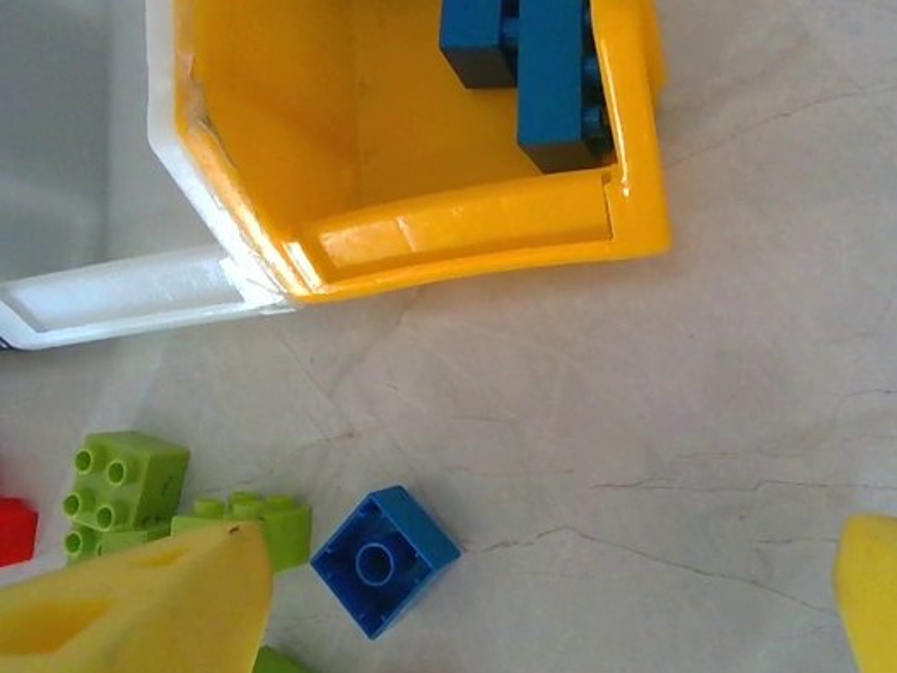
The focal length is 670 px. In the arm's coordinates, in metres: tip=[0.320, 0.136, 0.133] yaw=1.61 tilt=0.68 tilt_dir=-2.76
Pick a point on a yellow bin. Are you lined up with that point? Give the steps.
Yellow bin: at (479, 231)
Where the gripper would land, going straight down: (651, 479)
Error right in the image ≈ -0.041 m
Error up in the image ≈ 0.072 m
Image right, in the arm's axes = (cos(yaw), sin(yaw)) = (cos(1.61), sin(1.61)) = (-0.039, 0.999)
Image up, in the arm's axes = (-sin(yaw), cos(yaw)) = (-0.999, -0.039)
Move = error right × image right + error up × image up = -0.041 × (-0.039, 0.999) + 0.072 × (-0.999, -0.039) = (-0.070, -0.044) m
Goal = tip + move = (0.320, 0.136) + (-0.070, -0.044) = (0.250, 0.092) m
Distance to move = √((-0.070)² + (-0.044)²) = 0.083 m
Lined up (within 0.02 m)? 0.083 ≥ 0.02, so no
